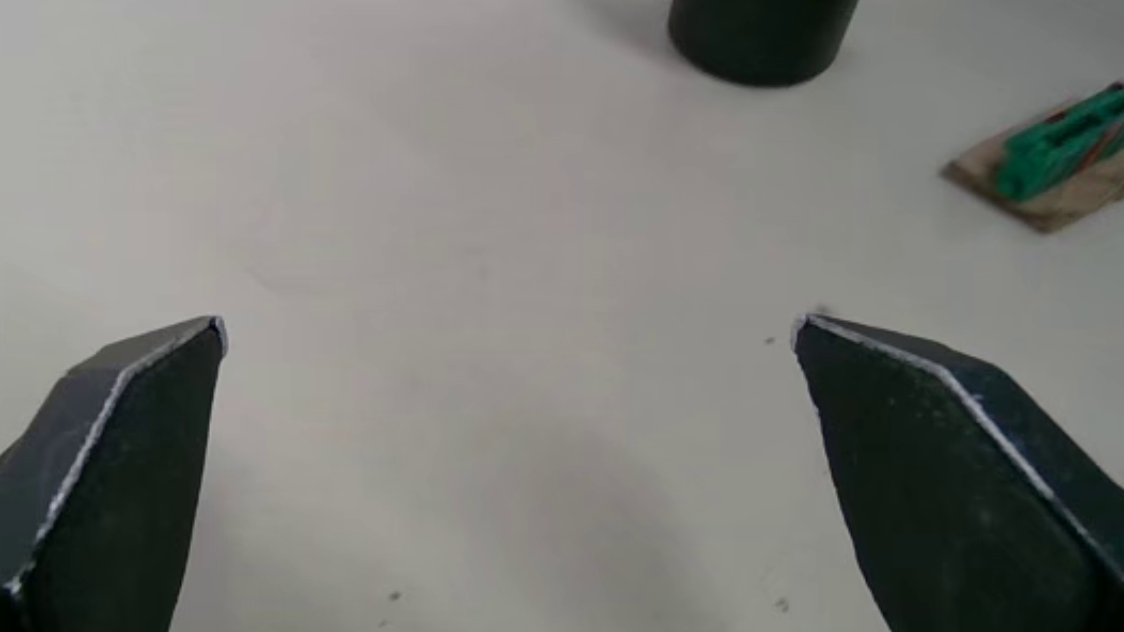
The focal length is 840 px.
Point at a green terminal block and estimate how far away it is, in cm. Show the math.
Pixel: (1090, 129)
Edges: (1051, 115), (1080, 172)
Span in the image = sqrt((1080 - 1051)^2 + (172 - 115)^2) = 64 px
Actual span ≈ 1.5 cm
Distance from the camera = focal length * actual span / span in the image = 840 * 1.5 / 64 = 19.7 cm
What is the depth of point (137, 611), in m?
0.072
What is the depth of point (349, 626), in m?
0.131
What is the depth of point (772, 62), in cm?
22.2
